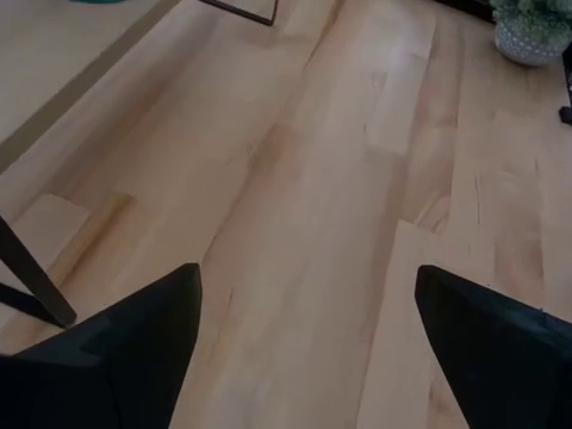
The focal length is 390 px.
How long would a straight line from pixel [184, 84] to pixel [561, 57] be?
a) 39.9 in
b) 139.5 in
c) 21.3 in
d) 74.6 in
c
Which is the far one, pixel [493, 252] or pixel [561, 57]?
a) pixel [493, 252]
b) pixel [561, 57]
b
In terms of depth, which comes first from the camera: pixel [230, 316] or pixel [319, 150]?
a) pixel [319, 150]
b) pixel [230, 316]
b
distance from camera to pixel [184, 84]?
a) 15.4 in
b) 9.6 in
a
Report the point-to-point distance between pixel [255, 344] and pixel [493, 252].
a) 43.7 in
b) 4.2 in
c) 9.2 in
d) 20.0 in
c
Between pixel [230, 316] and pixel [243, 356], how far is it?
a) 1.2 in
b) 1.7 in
a
